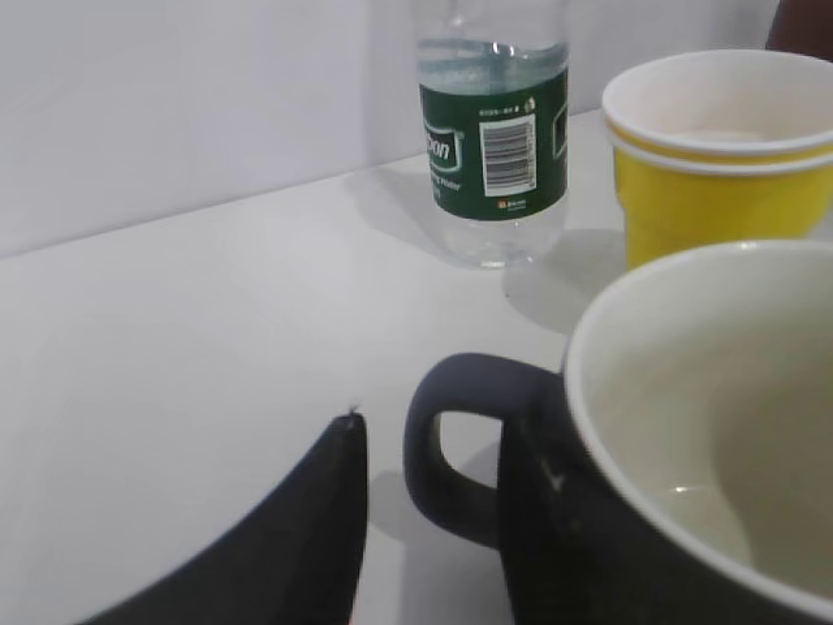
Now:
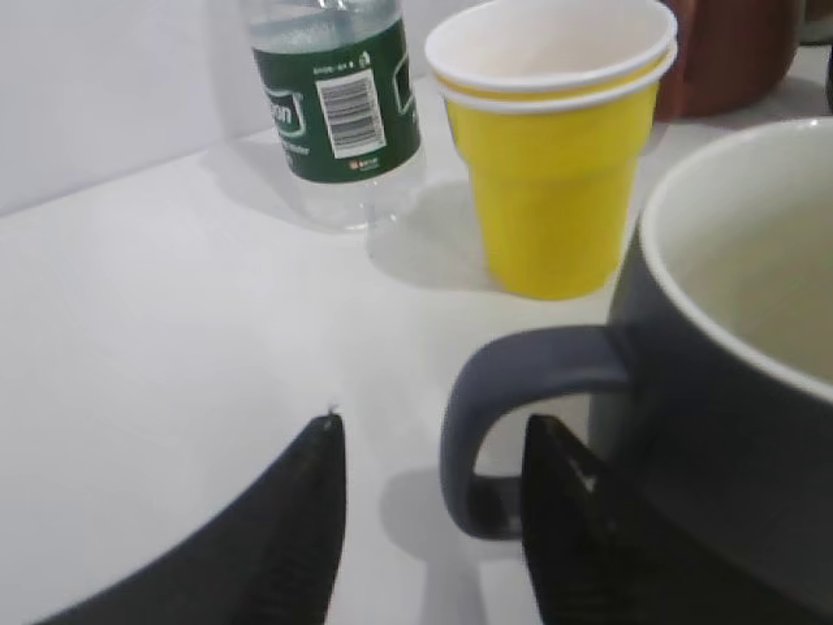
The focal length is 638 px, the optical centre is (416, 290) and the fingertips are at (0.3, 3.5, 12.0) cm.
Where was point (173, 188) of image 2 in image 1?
[318, 208]
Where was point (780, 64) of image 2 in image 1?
out of view
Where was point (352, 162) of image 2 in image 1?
[500, 201]
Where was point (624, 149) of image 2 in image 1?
[797, 222]
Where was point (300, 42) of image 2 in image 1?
[467, 83]
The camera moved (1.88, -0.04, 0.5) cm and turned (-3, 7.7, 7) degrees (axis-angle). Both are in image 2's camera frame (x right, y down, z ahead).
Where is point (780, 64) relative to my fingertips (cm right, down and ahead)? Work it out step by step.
In image 1: out of view, so can't triangulate
Depth ≈ 28.8 cm
Right of the camera ≈ 16.2 cm
Down from the camera ≈ -10.1 cm
Offset = (right, down, depth) - fingertips = (16.2, -10.1, 28.8) - (0.3, 3.5, 12.0) = (15.9, -13.6, 16.8) cm
Between the fingers? no
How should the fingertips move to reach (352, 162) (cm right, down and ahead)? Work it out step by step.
In image 1: (500, 201)
Lens distortion: small
Corrected for the turn = (500, 201) rotated by (3, -7.7, -7) degrees = (401, 163)
Shift in x = 401 - 352 = 49 px
Pixels from centre = 401 - 416 = -15 px
Depth = (focal length × move right - pixels from centre × move ahead) / shift = (638 × 1.88 - (-15) × 0.5) / 49 = (1199.44 - (-7.5)) / 49 = 1206.94 / 49 = 24.6 cm
Right of the camera = (x - centre x) × depth / focal length = (352 - 416) × 24.6 / 638 = -2.5 cm
Down from the camera = (y - centre y) × depth / focal length = (162 - 290) × 24.6 / 638 = -4.9 cm
Offset = (right, down, depth) - fingertips = (-2.5, -4.9, 24.6) - (0.3, 3.5, 12.0) = (-2.8, -8.4, 12.6) cm
Between the fingers? no
